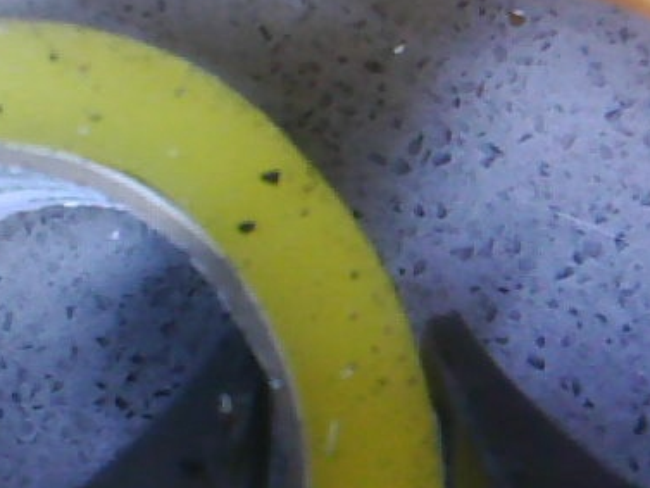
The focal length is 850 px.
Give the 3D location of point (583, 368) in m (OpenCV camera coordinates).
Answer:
(0.042, 0.020, 0.139)

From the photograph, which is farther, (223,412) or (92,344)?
(92,344)

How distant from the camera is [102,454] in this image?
0.145m

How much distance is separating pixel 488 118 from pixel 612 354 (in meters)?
0.043

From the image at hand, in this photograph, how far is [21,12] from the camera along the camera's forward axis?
0.497ft

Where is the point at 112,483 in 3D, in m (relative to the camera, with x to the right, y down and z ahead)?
(-0.017, 0.020, 0.072)

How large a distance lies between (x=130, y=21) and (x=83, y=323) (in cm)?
5.3

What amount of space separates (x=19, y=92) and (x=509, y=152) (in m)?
0.081

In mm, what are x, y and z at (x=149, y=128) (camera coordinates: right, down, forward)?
(-19, -13, 93)

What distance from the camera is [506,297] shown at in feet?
0.460

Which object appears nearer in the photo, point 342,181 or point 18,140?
point 18,140

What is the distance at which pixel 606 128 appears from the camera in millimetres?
141

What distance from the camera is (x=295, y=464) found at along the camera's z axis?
92mm

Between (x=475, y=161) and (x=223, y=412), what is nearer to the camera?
(x=223, y=412)

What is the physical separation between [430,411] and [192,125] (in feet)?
0.134

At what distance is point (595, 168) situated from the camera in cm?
14.1

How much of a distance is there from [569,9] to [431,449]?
8.5cm

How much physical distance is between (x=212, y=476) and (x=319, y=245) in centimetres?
2.9

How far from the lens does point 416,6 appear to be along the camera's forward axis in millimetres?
145

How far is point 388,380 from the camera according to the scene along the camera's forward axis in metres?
0.094

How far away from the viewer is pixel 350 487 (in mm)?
92
